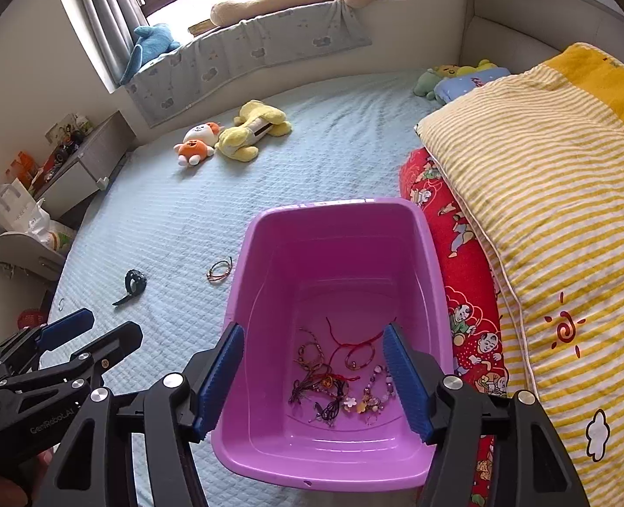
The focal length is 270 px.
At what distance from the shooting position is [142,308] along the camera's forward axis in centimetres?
57.5

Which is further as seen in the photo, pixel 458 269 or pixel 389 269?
pixel 389 269

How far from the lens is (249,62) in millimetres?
951

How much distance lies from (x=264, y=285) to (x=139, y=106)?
1.285 meters

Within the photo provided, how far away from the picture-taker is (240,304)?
0.327m

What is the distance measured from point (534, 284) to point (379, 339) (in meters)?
0.319

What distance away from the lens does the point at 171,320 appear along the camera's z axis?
538 millimetres

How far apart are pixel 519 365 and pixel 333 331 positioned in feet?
1.083

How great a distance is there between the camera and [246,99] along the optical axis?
3.591 ft

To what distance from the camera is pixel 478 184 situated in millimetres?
228

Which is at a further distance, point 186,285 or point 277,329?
point 186,285

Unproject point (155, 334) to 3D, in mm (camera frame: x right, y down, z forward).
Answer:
(-363, 183, 525)

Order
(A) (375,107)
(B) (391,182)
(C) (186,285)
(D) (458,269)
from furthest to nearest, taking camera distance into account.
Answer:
(A) (375,107)
(B) (391,182)
(C) (186,285)
(D) (458,269)

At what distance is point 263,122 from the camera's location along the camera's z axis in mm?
806

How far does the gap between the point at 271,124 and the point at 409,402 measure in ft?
2.973

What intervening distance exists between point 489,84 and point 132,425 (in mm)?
559

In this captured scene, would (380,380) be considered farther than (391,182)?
No

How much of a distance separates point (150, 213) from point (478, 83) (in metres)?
1.133

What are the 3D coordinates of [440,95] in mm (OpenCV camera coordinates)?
(441, -553, 731)

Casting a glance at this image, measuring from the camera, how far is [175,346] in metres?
0.499

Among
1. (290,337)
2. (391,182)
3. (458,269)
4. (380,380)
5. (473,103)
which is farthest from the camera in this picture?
(391,182)

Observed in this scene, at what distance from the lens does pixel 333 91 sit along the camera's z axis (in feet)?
3.186

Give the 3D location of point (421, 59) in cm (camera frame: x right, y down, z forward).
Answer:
(51.8, -93.7, 95.5)
